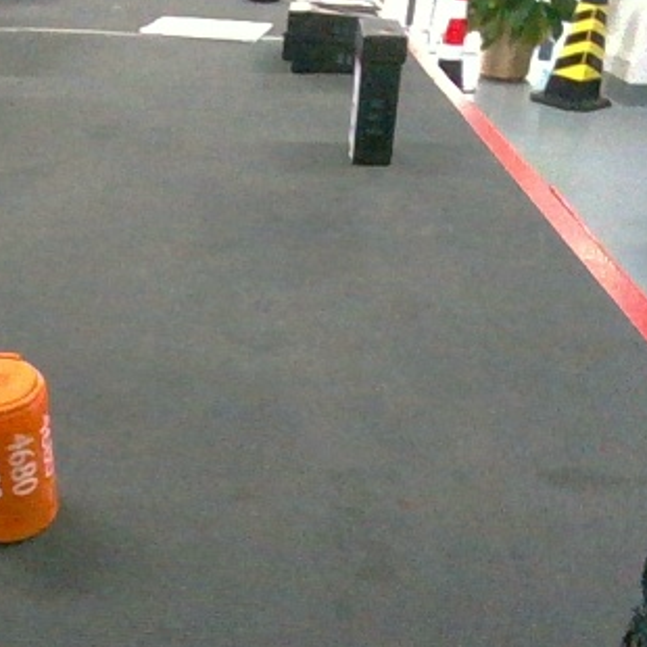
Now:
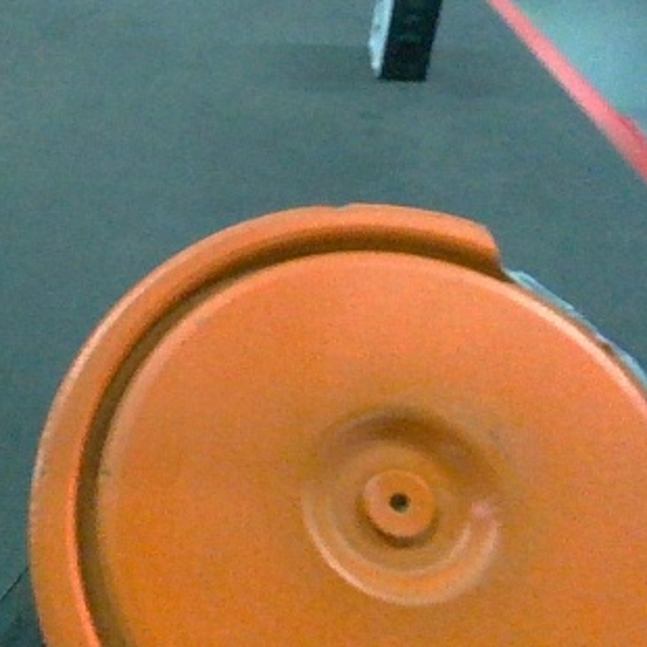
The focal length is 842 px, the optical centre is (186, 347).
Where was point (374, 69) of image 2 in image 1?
[349, 158]
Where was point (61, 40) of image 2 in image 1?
[103, 143]
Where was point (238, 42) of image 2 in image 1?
[243, 142]
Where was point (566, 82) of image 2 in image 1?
[509, 164]
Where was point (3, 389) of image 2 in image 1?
[42, 350]
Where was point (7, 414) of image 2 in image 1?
[43, 363]
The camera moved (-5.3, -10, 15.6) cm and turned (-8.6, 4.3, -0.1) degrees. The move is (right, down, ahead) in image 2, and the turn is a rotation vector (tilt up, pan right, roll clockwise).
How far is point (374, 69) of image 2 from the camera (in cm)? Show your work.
In image 1: (349, 158)
Lens distortion: small
Corrected for the turn = (349, 158) rotated by (8.6, -4.3, 0.1) degrees = (291, 23)
Shift in x = 291 - 374 = -83 px
Pixels from centre = 291 - 186 = 105 px
Depth = (focal length * move right - pixels from centre * move ahead) / shift = (842 * (-5.3) - 105 * 15.6) / (-83) = (-4462.6 - 1638) / (-83) = -6100.6 / (-83) = 73.5 cm
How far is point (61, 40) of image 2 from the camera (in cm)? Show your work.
In image 1: (103, 143)
Lens distortion: small
Corrected for the turn = (103, 143) rotated by (8.6, -4.3, 0.1) degrees = (33, 0)
Shift in y = 0 - 40 = -40 px
Pixels from centre = 0 - 347 = -347 px
Depth = (focal length * move down - pixels from centre * move ahead) / shift = (842 * (-10) - (-347) * 15.6) / (-40) = (-8420 - (-5413.2)) / (-40) = -3006.8 / (-40) = 75.2 cm
